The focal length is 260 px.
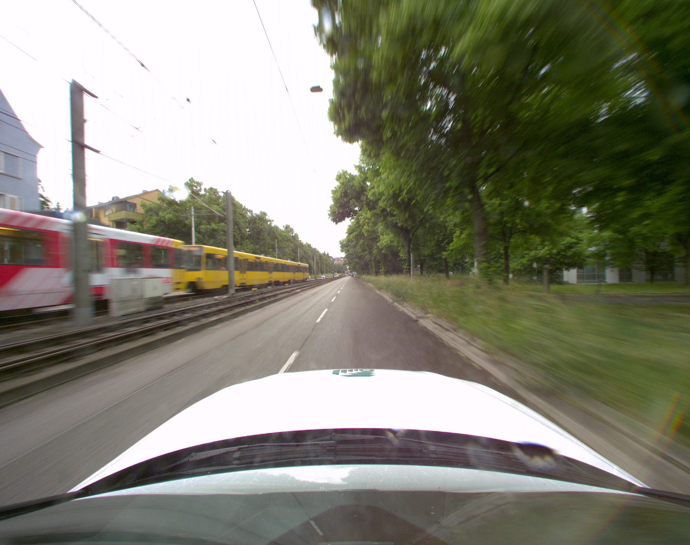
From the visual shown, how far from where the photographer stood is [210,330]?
7003mm

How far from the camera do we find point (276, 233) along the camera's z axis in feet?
228

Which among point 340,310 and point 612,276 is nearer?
point 340,310

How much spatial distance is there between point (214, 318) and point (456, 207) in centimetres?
805

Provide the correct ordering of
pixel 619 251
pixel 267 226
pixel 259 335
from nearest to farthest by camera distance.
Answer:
1. pixel 259 335
2. pixel 619 251
3. pixel 267 226

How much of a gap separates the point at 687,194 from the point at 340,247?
145 feet

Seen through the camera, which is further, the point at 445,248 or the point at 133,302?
the point at 445,248

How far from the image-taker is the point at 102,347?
517 cm

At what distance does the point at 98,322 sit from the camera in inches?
323

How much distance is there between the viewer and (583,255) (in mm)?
23297

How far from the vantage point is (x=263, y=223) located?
2490 inches

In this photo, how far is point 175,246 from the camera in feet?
48.2

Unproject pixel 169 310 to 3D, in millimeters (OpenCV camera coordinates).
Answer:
(-7527, 1646, 10776)

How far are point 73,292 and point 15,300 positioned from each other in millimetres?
1580

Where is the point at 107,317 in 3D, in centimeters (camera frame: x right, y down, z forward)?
(-864, 164, 920)

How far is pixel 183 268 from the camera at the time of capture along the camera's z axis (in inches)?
599

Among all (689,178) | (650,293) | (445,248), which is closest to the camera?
(689,178)

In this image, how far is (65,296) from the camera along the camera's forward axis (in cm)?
912

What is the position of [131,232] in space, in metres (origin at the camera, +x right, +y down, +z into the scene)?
(-10.09, -1.75, 11.93)

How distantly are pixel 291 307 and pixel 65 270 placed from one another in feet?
26.3

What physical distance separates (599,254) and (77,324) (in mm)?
28694

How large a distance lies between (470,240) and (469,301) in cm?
1598

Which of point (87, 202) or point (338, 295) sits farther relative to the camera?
point (338, 295)
